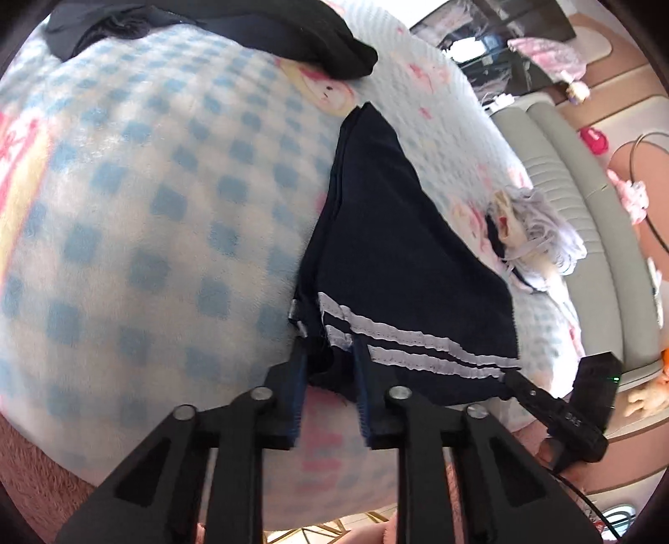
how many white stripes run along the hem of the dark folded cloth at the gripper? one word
Two
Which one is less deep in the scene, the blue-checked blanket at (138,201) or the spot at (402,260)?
the blue-checked blanket
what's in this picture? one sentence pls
A black gripper is at a folded dark cloth with white trim on a bed with a blue-and-white checked cover, with other clothing lying nearby.
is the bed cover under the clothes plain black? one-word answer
No
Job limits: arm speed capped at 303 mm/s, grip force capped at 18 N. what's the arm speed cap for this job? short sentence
The arm speed is capped at 303 mm/s.
